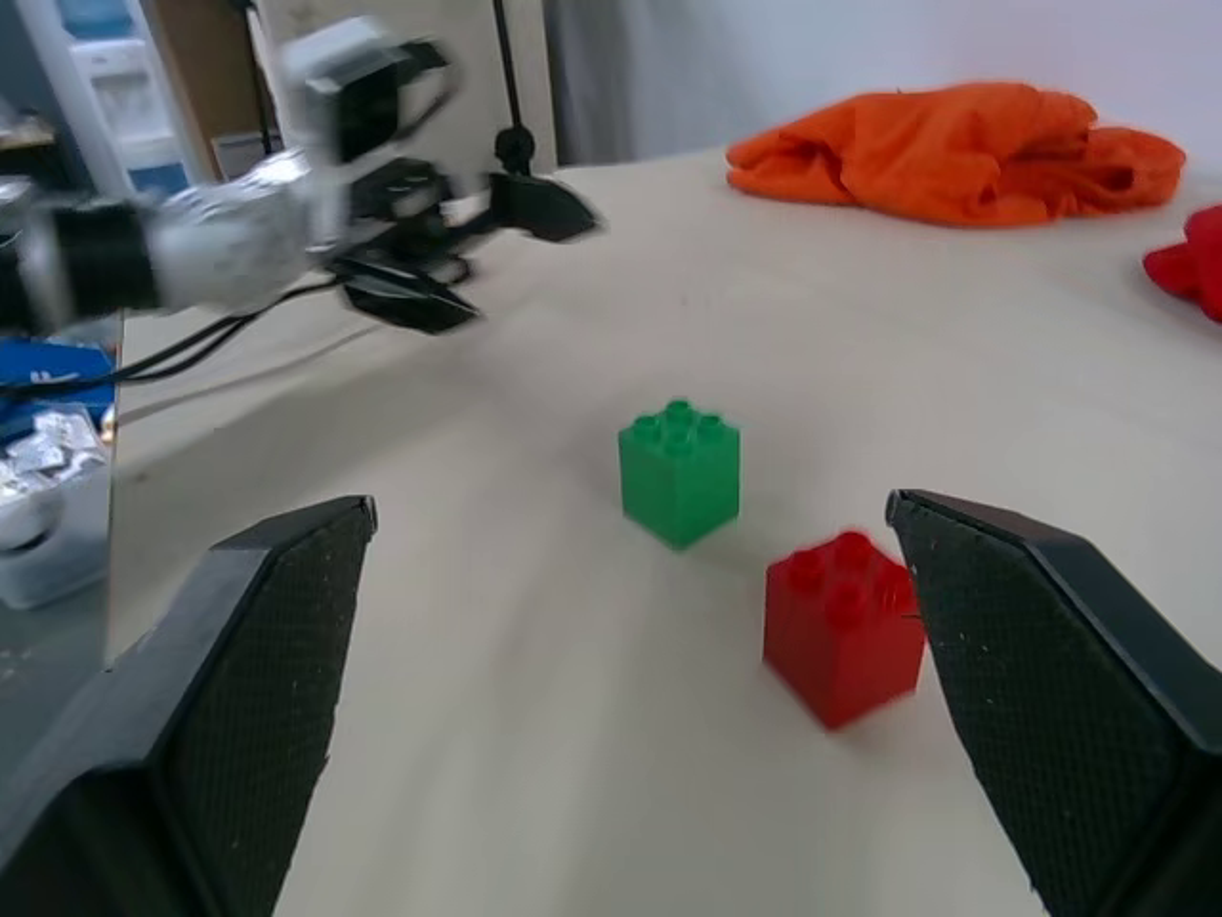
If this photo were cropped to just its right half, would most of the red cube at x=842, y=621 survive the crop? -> Yes
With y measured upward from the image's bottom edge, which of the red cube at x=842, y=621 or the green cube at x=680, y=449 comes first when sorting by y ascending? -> The red cube
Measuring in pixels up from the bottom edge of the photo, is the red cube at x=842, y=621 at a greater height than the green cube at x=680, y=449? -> No
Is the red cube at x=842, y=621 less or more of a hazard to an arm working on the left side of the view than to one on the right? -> Less
